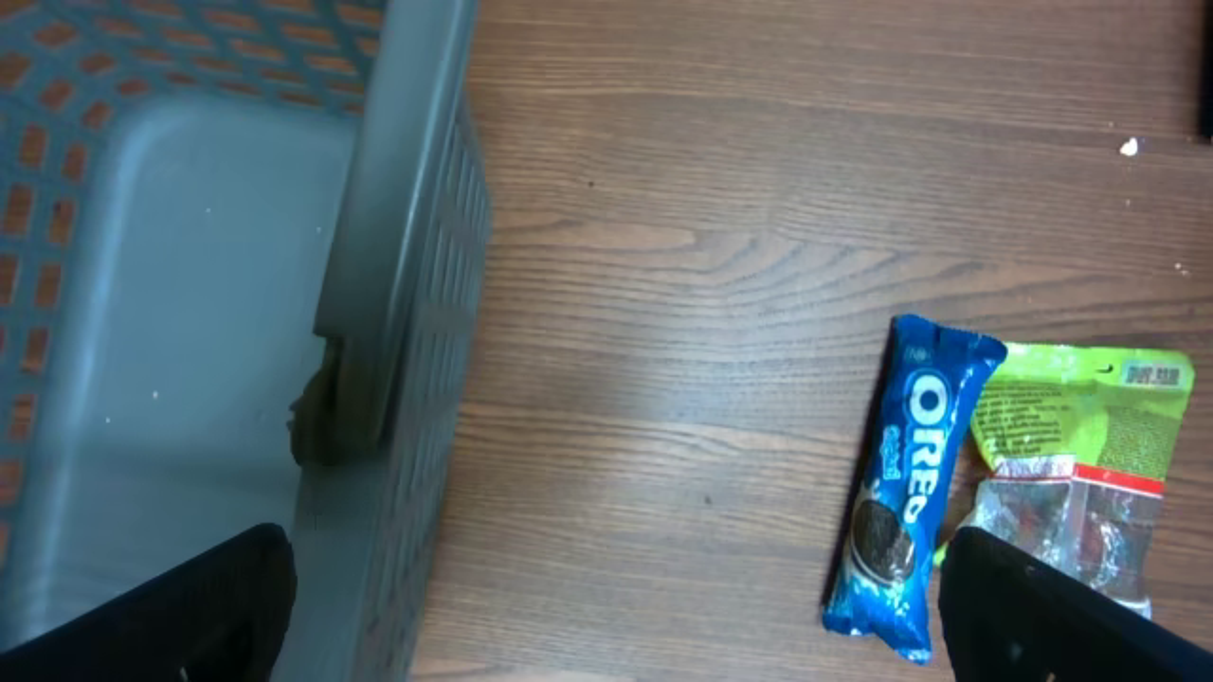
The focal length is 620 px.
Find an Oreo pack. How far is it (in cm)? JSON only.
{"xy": [944, 358], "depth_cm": 36.4}
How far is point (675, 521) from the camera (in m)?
0.388
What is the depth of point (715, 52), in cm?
39.7
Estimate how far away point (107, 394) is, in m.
0.375
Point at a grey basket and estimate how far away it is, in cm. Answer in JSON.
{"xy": [247, 197], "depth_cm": 38.2}
